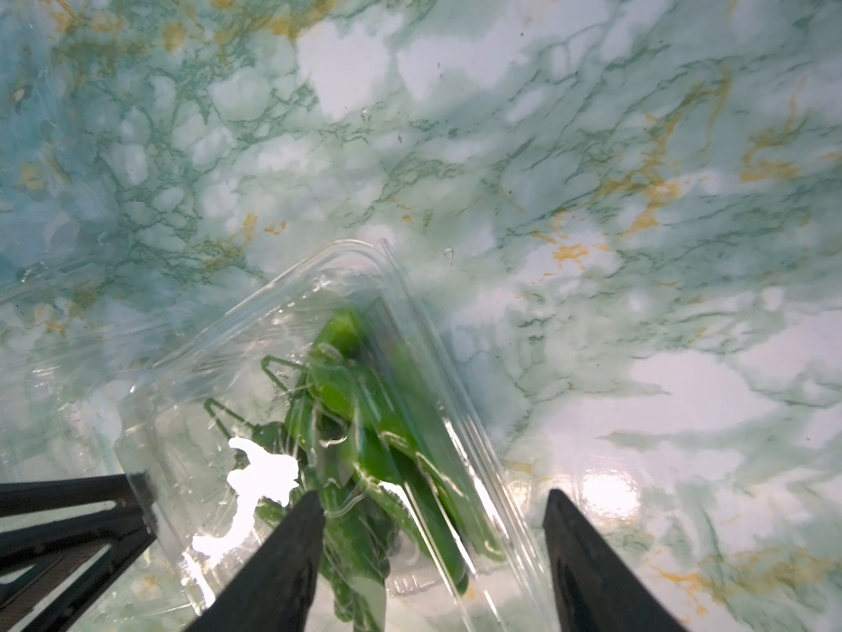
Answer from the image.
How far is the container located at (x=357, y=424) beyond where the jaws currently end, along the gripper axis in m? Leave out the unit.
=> 0.056
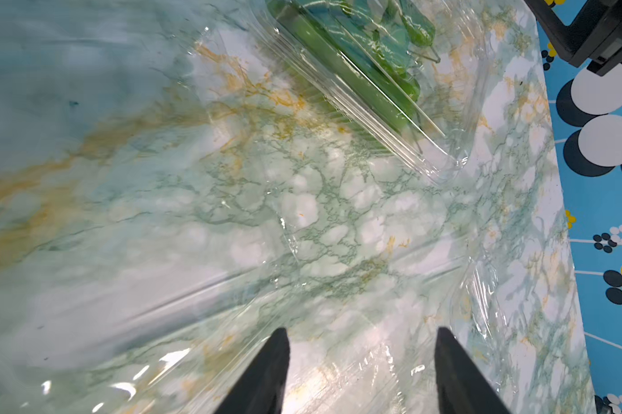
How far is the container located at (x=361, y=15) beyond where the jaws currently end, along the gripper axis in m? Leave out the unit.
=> 0.223
